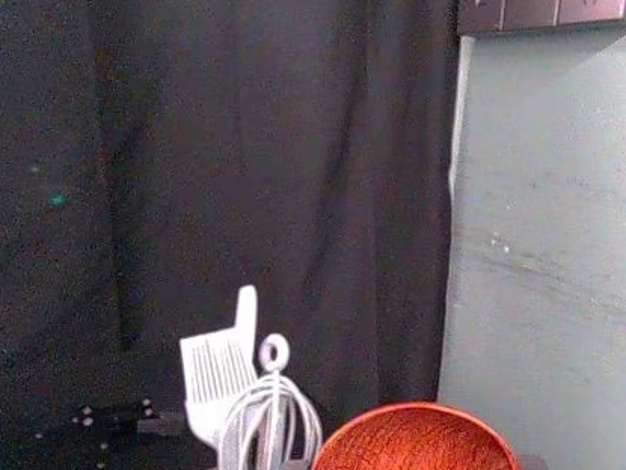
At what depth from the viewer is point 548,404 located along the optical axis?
78.7 centimetres

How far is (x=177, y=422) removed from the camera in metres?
0.456

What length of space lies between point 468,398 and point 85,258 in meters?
0.604

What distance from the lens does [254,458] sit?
291 mm

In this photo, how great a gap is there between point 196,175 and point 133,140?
9.2cm

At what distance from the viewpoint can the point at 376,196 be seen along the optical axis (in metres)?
0.913

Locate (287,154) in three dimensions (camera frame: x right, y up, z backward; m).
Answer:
(-0.035, 0.115, -0.868)

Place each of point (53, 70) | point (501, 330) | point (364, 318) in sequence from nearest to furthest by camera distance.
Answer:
point (53, 70) → point (501, 330) → point (364, 318)

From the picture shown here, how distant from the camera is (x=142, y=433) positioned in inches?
17.96

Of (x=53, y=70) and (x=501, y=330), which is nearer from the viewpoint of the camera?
(x=53, y=70)

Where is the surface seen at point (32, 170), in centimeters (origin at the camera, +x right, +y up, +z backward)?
(-33.3, 7.6, -74.6)

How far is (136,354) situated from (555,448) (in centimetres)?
60.2

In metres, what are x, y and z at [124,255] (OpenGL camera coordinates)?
(-0.253, -0.028, -0.830)

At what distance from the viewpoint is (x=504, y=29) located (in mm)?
776

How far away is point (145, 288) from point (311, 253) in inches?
9.68

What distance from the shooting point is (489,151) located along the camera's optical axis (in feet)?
2.804

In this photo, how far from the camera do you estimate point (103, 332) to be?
0.844 metres

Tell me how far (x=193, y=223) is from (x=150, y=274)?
94 mm

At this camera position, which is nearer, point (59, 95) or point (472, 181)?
point (59, 95)

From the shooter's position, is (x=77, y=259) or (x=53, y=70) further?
(x=77, y=259)

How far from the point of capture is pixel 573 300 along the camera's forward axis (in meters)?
0.743

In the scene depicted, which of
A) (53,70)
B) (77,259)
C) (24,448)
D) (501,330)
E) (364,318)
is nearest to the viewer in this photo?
(24,448)

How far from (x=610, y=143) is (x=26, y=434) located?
662mm
